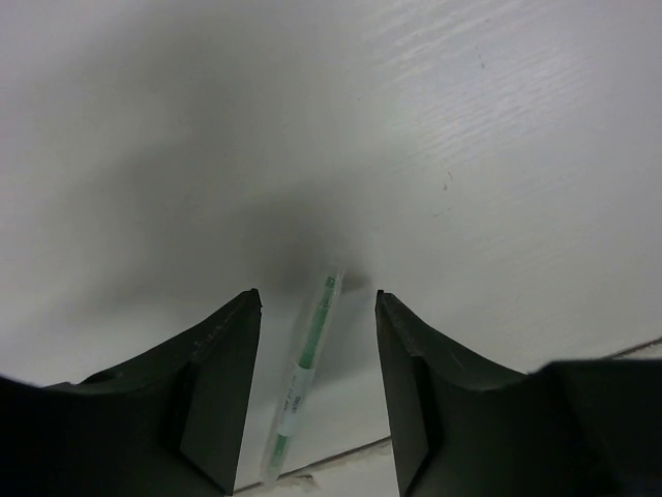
### Is the camera closer to the white table @ [497, 124] than to the thin green pen @ [308, 368]?
Yep

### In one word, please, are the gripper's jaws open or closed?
Open

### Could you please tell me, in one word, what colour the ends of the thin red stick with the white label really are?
Green

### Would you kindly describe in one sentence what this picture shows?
Two black gripper fingers are held over a pale surface, with a thin green stick-like item with a white label lying between them.

### Taking depth into account, what's the distance between the white table @ [497, 124] and the thin green pen @ [308, 368] in inches?
Approximately 4.9 inches

### What's the camera's distance to pixel [490, 169] in inches?
Approximately 5.6 inches

### Is pixel [35, 184] nearer than 2.4 inches to the camera or not?
Nope

